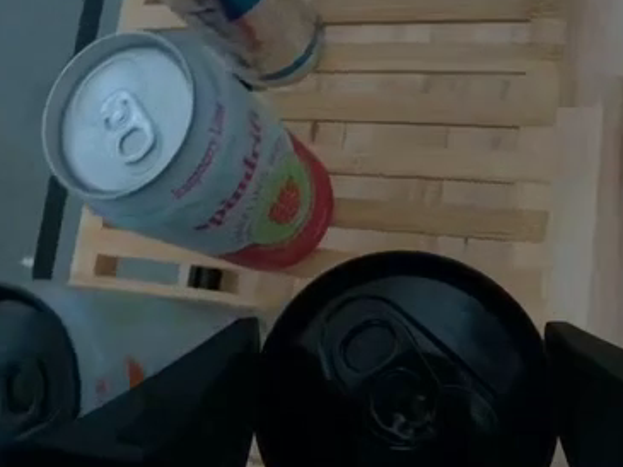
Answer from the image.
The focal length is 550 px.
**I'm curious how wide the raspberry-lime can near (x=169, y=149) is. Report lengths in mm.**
59 mm

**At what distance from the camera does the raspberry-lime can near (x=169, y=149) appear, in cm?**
15.9 cm

